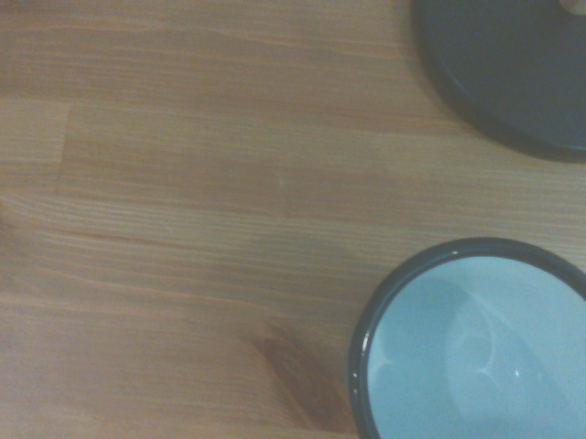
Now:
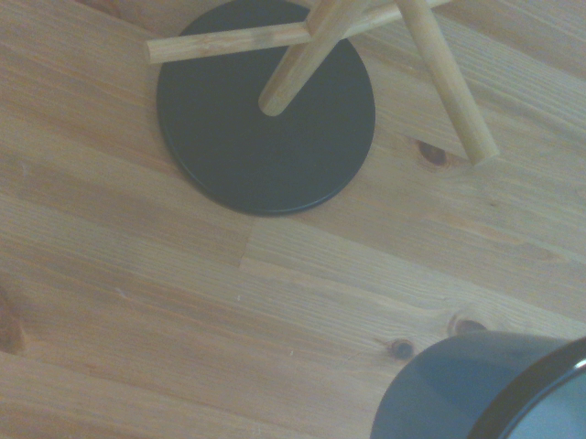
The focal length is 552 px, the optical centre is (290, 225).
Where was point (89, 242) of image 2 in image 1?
[389, 254]
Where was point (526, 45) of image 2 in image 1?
out of view
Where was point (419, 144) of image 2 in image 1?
out of view
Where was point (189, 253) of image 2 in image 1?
[528, 236]
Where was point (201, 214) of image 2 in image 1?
[525, 178]
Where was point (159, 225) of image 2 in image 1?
[473, 207]
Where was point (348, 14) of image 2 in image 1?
out of view
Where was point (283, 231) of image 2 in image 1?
out of view
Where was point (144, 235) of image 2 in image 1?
[457, 226]
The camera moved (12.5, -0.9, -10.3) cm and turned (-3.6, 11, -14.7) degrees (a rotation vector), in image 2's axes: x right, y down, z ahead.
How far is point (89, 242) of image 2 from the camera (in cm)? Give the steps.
Match in image 1: (389, 254)
Lens distortion: small
Without the rotation = (389, 254) rotated by (3.6, -11, 14.7) degrees = (277, 230)
Shift in x = 277 - 89 = 188 px
Pixels from centre = 277 - 290 = -13 px
Depth = (focal length * move right - pixels from centre * move ahead) / shift = (552 * 12.5 - (-13) * (-10.3)) / 188 = (6900 - 133.9) / 188 = 6766.1 / 188 = 36.0 cm
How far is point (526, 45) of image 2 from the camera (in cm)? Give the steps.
Match in image 1: out of view, so can't triangulate
Depth by eye ≈ 46.4 cm
